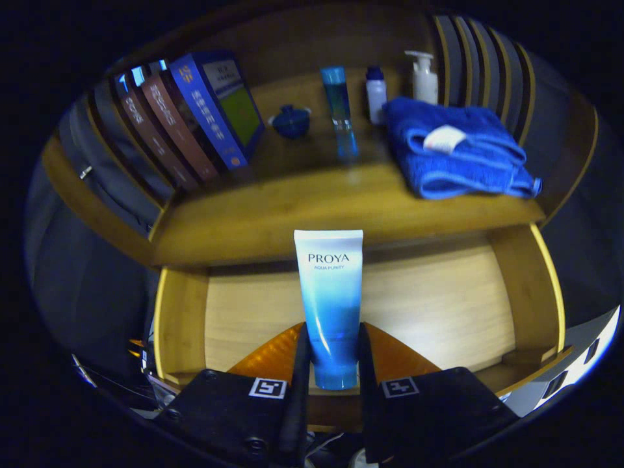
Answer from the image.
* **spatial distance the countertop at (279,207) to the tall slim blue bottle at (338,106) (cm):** 23.2
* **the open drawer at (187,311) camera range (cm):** 26.8
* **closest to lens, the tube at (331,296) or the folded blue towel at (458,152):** tube
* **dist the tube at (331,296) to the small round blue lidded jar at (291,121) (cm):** 30.4
